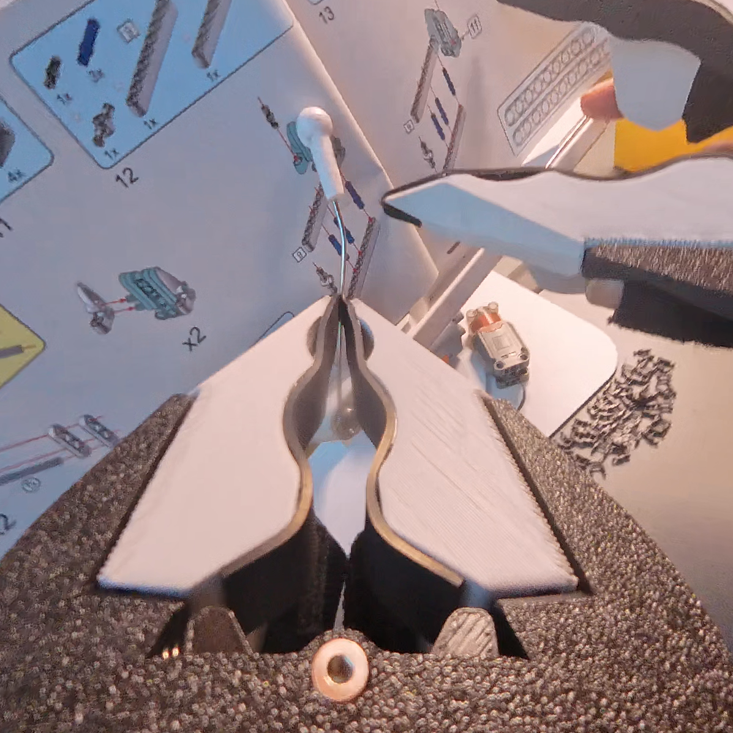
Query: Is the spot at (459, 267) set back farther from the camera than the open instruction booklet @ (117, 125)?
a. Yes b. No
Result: a
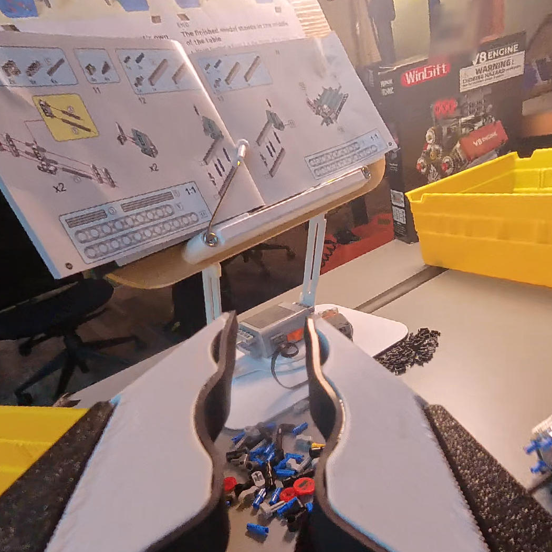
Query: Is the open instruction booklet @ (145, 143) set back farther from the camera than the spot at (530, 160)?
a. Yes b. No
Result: b
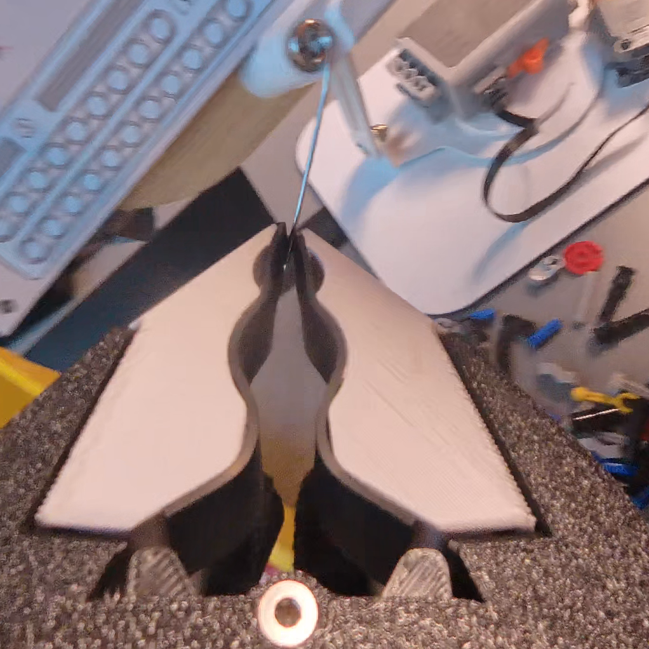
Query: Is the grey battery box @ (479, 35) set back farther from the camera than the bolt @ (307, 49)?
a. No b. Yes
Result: b
